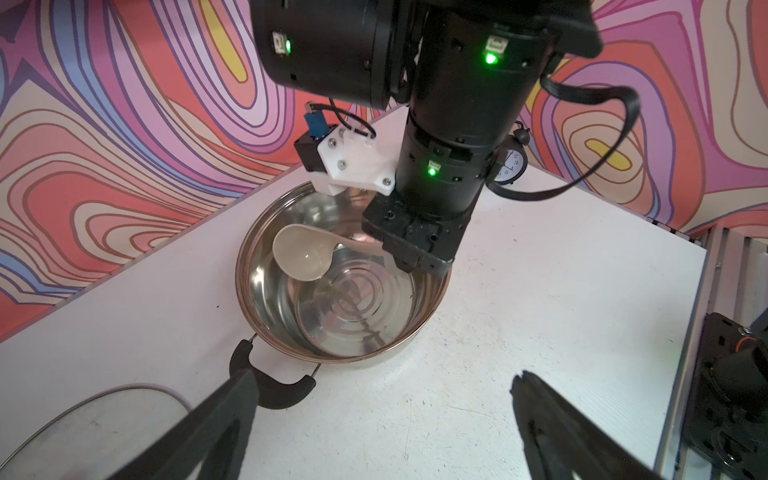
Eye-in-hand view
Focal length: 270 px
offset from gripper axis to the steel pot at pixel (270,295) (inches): left: 5.9, down: 5.4
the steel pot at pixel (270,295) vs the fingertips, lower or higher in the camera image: higher
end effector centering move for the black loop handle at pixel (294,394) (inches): left: 3.3, down: 5.7
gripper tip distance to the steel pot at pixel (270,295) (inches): 11.7
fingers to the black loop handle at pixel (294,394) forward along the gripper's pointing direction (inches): 3.7
